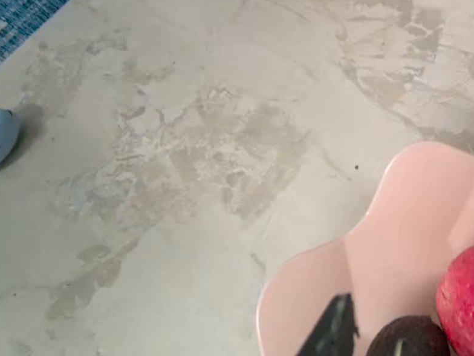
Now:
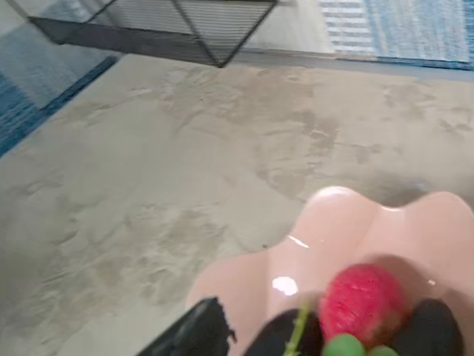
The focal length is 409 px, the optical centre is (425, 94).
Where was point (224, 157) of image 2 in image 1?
[303, 41]
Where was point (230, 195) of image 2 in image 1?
[311, 92]
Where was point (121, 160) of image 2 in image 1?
[187, 27]
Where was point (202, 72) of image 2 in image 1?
out of view
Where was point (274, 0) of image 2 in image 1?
out of view
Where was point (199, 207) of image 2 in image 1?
[277, 102]
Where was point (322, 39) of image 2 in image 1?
out of view
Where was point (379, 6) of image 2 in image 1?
out of view
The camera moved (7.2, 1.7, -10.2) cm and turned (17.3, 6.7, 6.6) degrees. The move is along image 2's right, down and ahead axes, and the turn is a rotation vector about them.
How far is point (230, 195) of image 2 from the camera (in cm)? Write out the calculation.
In image 1: (311, 92)
Lens distortion: small, but non-square pixels can throw off triangulation
Depth: about 42.4 cm
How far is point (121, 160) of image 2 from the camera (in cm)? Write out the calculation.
In image 1: (187, 27)
Lens distortion: small, but non-square pixels can throw off triangulation
Depth: about 50.0 cm
